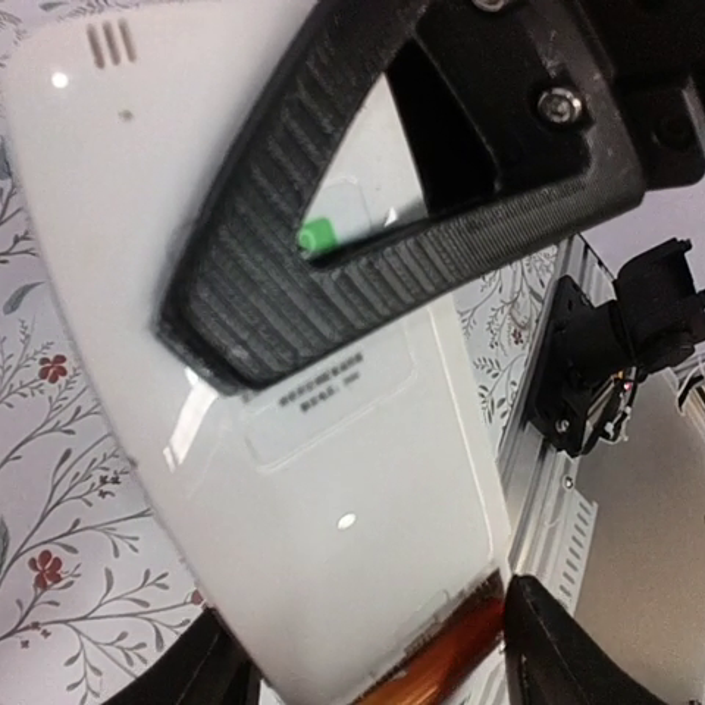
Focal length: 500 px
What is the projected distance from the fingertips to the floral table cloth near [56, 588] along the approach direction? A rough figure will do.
4 centimeters.

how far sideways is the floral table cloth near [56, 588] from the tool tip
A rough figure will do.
Left by 13 centimeters.

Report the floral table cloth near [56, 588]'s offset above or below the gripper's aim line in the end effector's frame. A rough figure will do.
Down by 7 centimeters.

